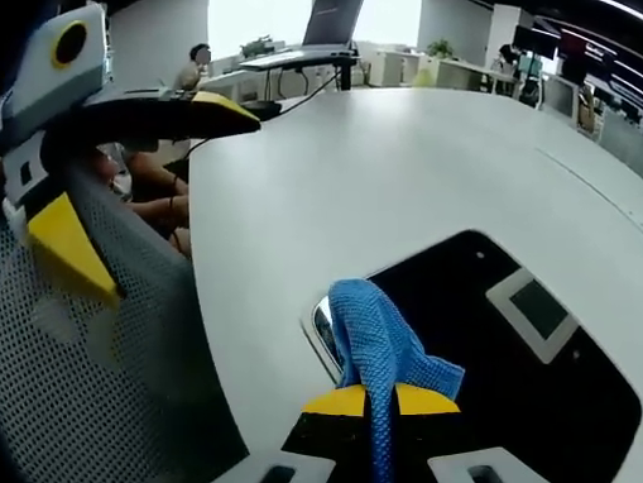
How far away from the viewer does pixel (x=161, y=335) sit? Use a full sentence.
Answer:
The z-distance from the camera to pixel (x=161, y=335) is 15.4 centimeters.
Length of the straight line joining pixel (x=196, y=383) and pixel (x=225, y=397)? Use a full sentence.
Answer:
Pixel (x=225, y=397) lies at a distance from pixel (x=196, y=383) of about 2.9 centimeters.
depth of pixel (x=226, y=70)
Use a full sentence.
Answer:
The estimated depth of pixel (x=226, y=70) from the camera is 197.8 centimeters.
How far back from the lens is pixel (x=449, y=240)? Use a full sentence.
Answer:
Pixel (x=449, y=240) is at a depth of 19.3 centimeters.
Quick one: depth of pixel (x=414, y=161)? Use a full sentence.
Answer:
Pixel (x=414, y=161) sits 30.2 centimeters from the camera.
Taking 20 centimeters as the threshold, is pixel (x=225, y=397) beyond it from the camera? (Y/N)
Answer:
N
